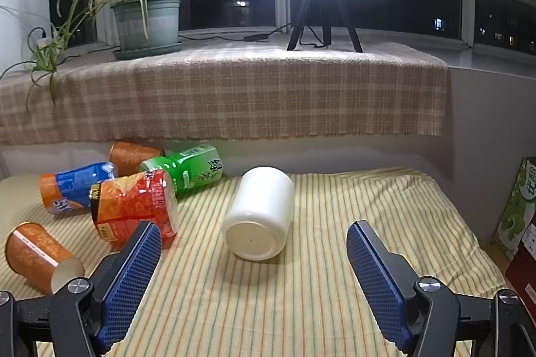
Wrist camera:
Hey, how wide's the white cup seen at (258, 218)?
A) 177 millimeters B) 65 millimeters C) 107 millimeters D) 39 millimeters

B)

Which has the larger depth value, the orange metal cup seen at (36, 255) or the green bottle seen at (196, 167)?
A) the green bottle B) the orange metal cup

A)

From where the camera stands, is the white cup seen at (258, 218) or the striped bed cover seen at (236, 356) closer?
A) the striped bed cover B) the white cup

A)

